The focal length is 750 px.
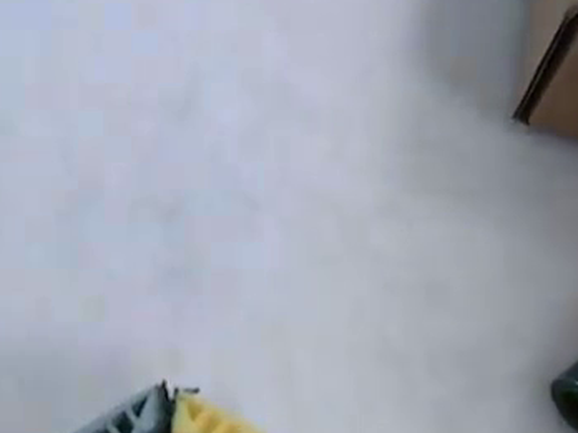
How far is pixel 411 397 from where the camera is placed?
6.49 inches

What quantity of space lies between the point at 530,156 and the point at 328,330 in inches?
2.68

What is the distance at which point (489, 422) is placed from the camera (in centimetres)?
16.3

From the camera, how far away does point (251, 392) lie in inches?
6.46

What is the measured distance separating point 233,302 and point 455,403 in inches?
2.11

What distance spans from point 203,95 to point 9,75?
2.13 inches

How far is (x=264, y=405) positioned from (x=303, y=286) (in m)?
0.030

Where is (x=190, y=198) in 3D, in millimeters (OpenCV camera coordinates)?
(-25, -5, 186)

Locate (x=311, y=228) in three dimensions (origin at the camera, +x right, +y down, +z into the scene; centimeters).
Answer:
(0.5, 0.3, 18.3)

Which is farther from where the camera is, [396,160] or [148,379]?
[396,160]

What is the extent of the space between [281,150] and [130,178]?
39 millimetres

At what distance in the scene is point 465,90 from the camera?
0.202 m

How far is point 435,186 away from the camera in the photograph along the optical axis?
0.621 feet

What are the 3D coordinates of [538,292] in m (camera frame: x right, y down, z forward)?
(0.056, 0.018, 0.177)

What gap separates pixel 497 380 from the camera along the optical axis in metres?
0.167

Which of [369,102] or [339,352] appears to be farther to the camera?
[369,102]

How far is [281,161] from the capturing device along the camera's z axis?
0.192 m

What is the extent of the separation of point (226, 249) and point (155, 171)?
1.13 inches

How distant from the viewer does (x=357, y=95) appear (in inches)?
7.92

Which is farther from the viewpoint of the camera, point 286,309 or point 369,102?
point 369,102

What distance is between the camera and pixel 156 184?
0.188 m
